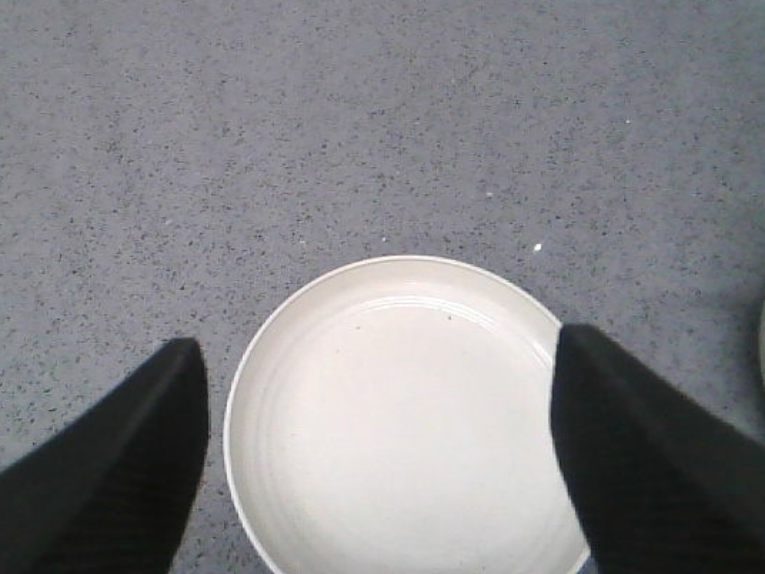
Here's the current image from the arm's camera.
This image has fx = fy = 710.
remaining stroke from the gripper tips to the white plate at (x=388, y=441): 19.7 cm
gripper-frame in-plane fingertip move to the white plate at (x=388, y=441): 0.8 cm right and 18.1 cm down
